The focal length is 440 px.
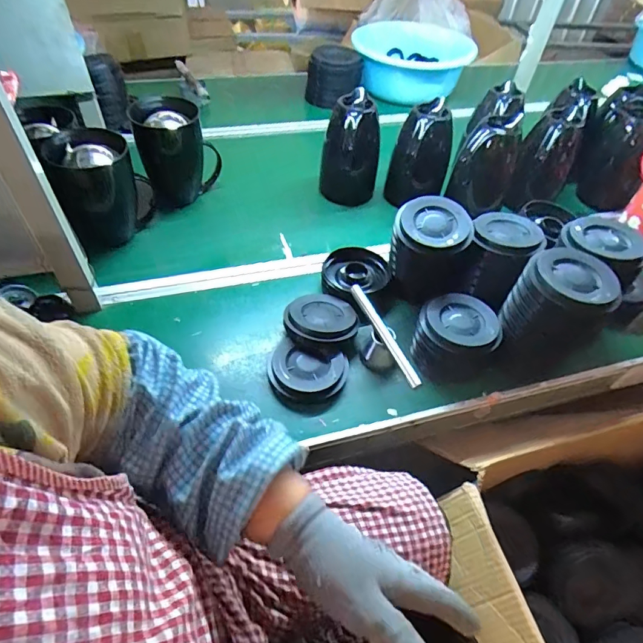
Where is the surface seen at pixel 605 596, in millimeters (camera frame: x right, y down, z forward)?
(412, 399, 632)

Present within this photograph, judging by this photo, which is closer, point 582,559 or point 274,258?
point 582,559

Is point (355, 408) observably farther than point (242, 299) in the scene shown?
No

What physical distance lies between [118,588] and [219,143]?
1064 mm

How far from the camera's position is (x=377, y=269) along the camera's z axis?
0.780 meters

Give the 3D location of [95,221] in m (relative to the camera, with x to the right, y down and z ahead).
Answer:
(-0.432, -0.191, 0.832)

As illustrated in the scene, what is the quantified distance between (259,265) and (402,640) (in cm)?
65.3

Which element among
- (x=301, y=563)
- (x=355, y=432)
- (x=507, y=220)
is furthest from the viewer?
(x=507, y=220)

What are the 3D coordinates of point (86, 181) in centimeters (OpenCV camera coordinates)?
(-40.5, -24.1, 74.9)

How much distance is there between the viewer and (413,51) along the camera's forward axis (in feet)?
4.785

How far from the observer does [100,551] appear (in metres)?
0.232

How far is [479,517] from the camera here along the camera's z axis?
592 millimetres

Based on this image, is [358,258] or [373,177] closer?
[358,258]

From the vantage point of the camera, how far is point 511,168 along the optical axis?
2.912 feet

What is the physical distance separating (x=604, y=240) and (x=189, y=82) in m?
1.061

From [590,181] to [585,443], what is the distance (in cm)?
68.2

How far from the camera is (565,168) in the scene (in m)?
0.953

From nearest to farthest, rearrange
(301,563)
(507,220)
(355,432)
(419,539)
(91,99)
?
(301,563) → (419,539) → (355,432) → (507,220) → (91,99)

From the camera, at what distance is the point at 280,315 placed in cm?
73.9

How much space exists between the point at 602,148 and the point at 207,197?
92.3 centimetres

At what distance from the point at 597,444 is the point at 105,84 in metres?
1.351

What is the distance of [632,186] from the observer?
1.000 metres

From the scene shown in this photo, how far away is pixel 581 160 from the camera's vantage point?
105.8 centimetres
